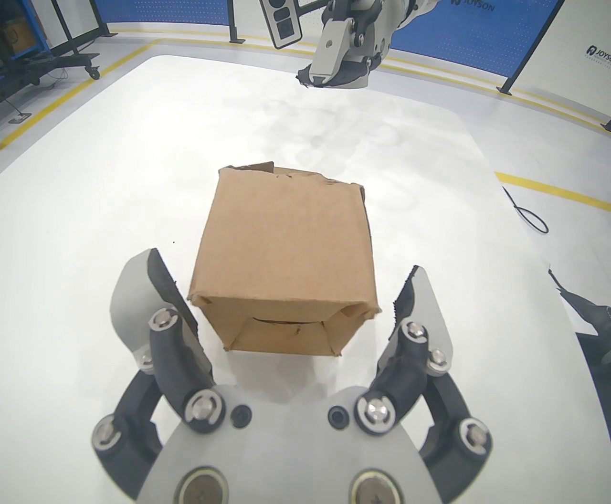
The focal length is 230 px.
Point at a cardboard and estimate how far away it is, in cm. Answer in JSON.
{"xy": [283, 278], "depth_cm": 8.8}
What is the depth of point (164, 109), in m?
0.30
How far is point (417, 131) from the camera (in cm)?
35.3
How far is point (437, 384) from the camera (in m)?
0.07
